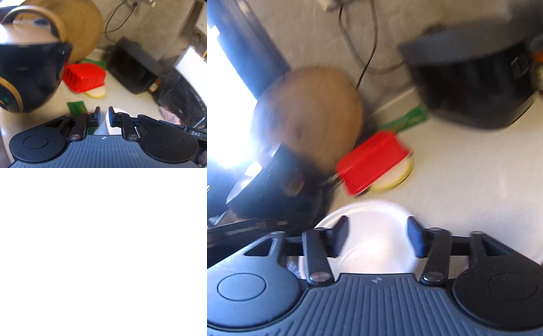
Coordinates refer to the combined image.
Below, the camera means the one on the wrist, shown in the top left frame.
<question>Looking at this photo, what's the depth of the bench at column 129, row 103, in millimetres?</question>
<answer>451 millimetres</answer>
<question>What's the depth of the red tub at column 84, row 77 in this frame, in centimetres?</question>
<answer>31.1 centimetres</answer>
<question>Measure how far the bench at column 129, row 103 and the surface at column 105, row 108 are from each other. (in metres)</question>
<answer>0.153 metres</answer>
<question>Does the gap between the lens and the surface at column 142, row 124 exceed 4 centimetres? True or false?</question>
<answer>true</answer>
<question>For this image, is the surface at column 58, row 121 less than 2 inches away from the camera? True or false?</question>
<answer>false</answer>
